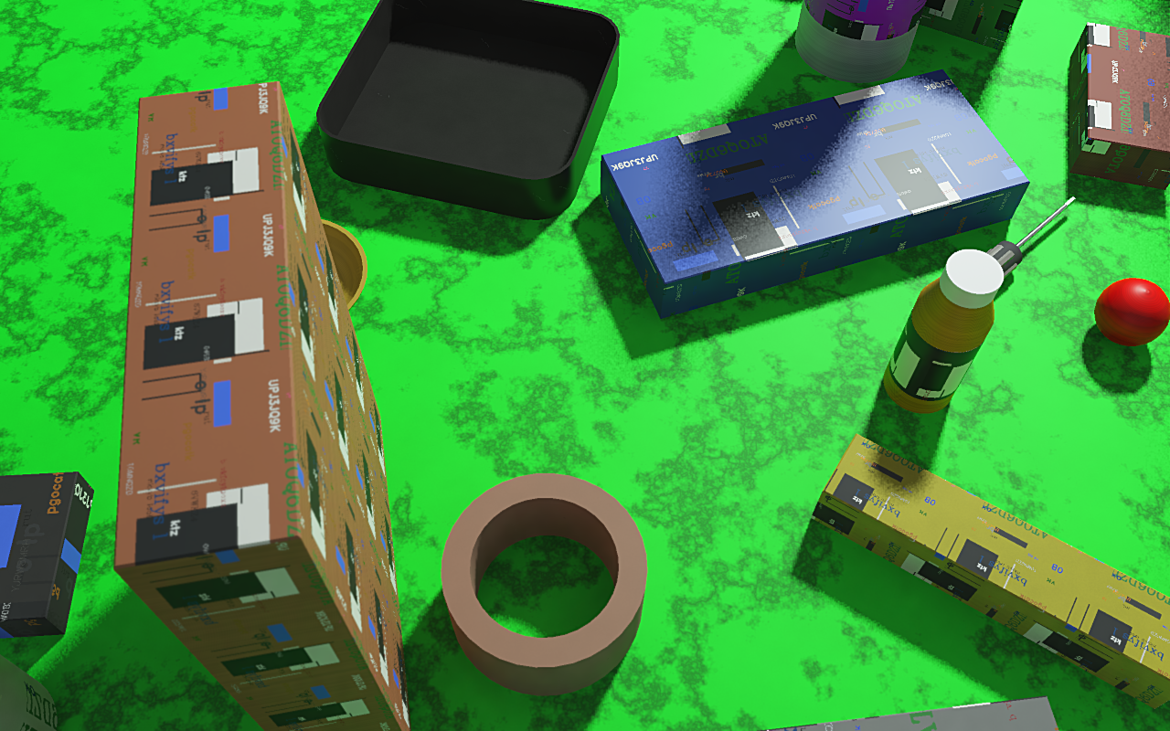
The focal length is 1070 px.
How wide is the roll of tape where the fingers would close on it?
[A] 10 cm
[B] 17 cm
[A] 10 cm
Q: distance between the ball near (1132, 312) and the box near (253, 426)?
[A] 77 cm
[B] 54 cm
[B] 54 cm
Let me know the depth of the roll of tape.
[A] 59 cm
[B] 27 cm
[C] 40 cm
[A] 59 cm
